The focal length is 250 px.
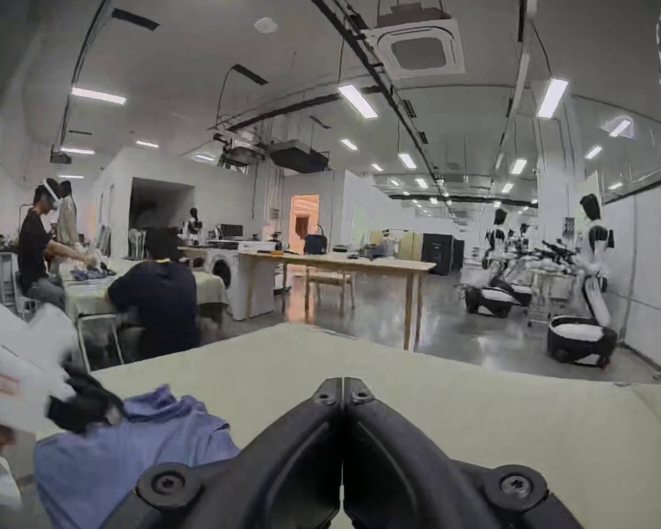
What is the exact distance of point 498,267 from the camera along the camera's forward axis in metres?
3.074

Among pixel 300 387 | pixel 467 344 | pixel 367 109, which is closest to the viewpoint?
pixel 300 387

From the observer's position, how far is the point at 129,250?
5.012 meters

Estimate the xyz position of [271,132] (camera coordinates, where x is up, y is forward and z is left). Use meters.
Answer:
(4.187, 7.247, 1.902)

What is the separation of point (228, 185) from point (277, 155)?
186.6 centimetres

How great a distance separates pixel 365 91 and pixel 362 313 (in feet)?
12.566

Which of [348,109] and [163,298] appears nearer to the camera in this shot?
[163,298]

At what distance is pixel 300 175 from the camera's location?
7.905 meters

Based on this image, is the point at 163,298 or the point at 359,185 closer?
the point at 163,298

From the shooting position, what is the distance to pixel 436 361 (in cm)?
85.7

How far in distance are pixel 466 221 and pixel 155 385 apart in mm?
8928

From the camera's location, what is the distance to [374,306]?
3.683 meters

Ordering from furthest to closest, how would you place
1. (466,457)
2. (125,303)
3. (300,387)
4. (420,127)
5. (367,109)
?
1. (420,127)
2. (367,109)
3. (125,303)
4. (300,387)
5. (466,457)

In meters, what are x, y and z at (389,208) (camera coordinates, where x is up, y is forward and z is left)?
(2.024, 8.786, -2.084)

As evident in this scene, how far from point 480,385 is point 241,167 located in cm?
852.1

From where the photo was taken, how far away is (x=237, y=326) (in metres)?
2.363

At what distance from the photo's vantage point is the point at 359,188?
7.821m

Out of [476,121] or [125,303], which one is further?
[476,121]

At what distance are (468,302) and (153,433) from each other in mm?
3702

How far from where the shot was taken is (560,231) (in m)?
3.801

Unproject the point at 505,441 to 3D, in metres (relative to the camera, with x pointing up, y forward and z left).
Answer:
(-0.401, 0.387, -0.392)

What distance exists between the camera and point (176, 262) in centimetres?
127.3

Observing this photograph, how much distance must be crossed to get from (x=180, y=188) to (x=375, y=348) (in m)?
7.426
